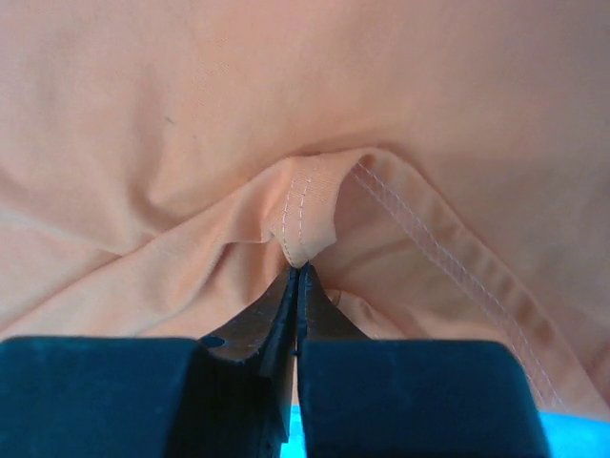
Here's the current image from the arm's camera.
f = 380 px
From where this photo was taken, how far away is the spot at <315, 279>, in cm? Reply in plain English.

I'd estimate 12.4 cm.

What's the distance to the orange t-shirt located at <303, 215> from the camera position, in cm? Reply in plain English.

Approximately 12.2 cm.

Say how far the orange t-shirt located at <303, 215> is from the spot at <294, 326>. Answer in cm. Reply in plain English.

About 4.5 cm apart.

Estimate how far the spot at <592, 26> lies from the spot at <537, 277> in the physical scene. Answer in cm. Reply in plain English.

8.0 cm or so.

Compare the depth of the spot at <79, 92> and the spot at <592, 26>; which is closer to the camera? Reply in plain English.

Looks like the spot at <592, 26>.

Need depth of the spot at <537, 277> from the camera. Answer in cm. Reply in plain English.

It's 13.4 cm away.

